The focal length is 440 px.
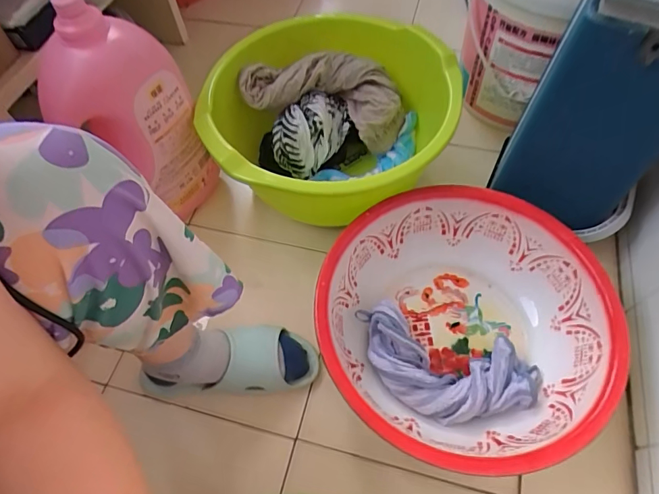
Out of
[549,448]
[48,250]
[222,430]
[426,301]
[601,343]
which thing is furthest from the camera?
[426,301]

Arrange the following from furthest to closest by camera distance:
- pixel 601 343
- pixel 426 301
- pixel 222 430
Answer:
pixel 426 301
pixel 222 430
pixel 601 343

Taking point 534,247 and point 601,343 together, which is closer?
point 601,343

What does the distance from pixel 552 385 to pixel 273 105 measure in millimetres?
610

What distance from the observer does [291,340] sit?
64.7cm

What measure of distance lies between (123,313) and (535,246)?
0.56m

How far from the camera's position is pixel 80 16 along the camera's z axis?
524 millimetres

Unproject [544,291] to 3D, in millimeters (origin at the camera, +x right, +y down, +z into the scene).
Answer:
(322, 66, 653)

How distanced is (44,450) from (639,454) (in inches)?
26.27

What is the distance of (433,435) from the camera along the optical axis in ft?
1.85

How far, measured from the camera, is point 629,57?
48.8 cm

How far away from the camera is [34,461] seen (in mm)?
274

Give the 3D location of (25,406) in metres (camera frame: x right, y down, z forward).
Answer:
(-0.194, 0.102, 0.277)

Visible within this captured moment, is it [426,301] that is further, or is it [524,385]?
[426,301]

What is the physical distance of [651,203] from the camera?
0.65m

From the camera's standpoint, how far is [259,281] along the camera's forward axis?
728 millimetres

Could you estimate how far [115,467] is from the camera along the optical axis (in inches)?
11.54

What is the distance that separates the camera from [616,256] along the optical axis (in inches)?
28.51

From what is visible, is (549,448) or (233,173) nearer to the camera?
(549,448)

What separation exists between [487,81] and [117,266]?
74.0 centimetres

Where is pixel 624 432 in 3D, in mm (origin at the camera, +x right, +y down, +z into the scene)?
(401, 252, 591)

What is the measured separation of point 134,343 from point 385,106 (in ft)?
1.82

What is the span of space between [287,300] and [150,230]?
396mm
